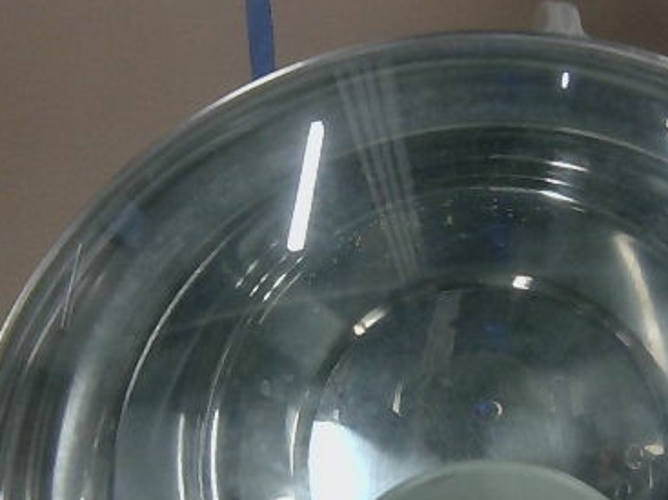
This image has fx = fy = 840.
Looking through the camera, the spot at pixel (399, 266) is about 26.8 cm away.
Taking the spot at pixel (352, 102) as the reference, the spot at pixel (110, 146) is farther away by 13.3 cm.
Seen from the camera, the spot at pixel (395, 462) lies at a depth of 27.8 cm.
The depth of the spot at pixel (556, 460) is 27.1 cm.
